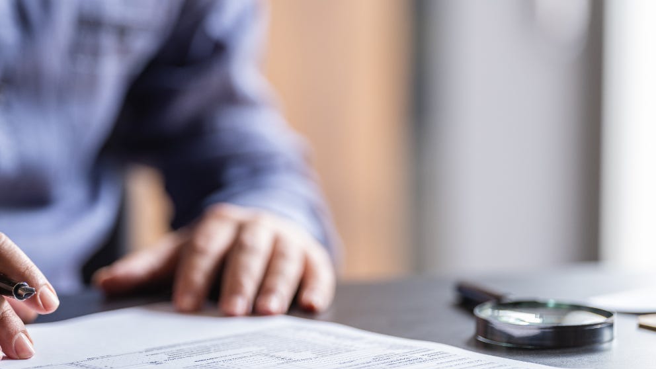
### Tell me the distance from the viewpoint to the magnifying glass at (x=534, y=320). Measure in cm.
It's about 68.2 cm away.

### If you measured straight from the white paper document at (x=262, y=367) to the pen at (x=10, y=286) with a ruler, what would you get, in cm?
I'd say 14.5 cm.

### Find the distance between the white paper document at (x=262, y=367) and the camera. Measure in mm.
I'd say 610 mm.

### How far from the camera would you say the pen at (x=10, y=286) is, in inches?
The pen at (x=10, y=286) sits about 25.5 in away.

